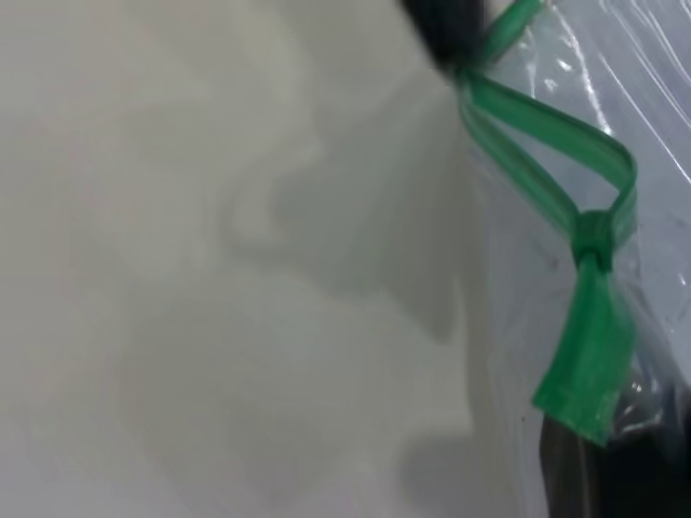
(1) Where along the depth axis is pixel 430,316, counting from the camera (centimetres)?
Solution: about 28.6 centimetres
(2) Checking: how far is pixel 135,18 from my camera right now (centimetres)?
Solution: about 36.2 centimetres
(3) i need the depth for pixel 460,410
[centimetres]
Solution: about 27.2 centimetres
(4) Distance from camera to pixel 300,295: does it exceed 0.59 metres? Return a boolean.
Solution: false
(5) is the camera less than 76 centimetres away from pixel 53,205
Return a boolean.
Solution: true
